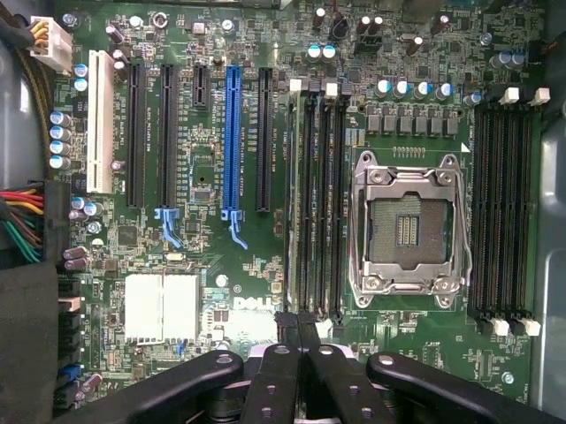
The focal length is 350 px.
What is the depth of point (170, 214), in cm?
21.5
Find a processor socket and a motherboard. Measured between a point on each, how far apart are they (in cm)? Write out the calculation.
Processor socket: at (409, 247), depth ≈ 22.9 cm
Motherboard: at (327, 159), depth ≈ 22.7 cm
Offset in the image plane ≈ 8.0 cm
Depth offset = 22.9 - 22.7 = 0.2 cm
Total distance = sqrt(offset in the image plane^2 + depth offset^2) = sqrt(8.0^2 + 0.2^2) = 8.0 cm
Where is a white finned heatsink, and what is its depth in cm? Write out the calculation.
Location: (160, 304)
Opposite edges: (125, 309), (198, 309)
Apparent size = 198 - 125 = 73 px
True size ≈ 4.5 cm
Depth = focal length * true size / apparent size = 350 * 4.5 / 73 = 21.6 cm
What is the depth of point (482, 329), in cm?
21.9
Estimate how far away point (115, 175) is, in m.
0.223
